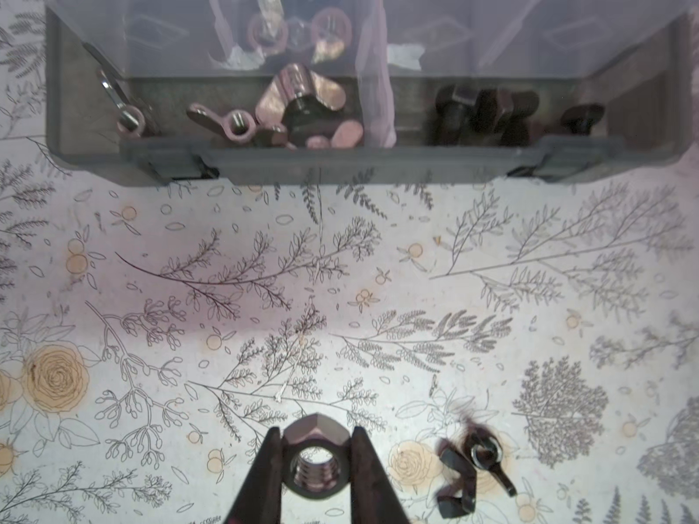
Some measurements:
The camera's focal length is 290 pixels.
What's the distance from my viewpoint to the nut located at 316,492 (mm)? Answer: 92 mm
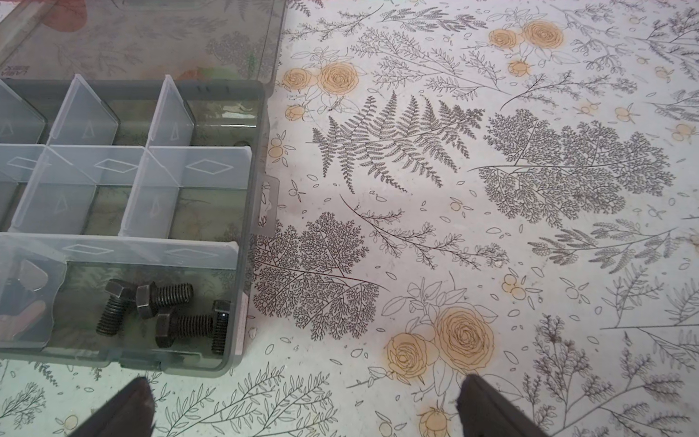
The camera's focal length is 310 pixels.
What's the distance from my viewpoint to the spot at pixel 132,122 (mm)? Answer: 268 mm
